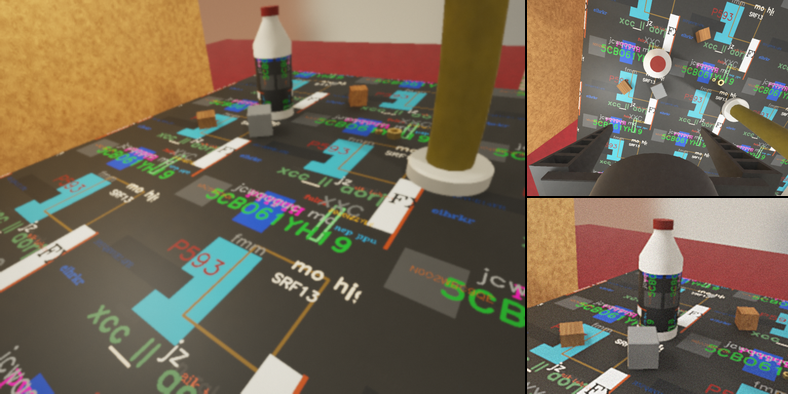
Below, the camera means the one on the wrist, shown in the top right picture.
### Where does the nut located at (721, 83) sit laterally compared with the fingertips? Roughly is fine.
right 22 centimetres

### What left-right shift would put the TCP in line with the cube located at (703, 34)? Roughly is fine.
right 13 centimetres

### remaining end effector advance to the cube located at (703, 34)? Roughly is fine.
about 26 centimetres

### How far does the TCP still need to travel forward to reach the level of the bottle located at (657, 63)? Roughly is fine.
about 11 centimetres

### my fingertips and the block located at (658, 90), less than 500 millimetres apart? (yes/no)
yes

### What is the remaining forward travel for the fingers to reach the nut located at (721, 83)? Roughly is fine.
about 29 centimetres

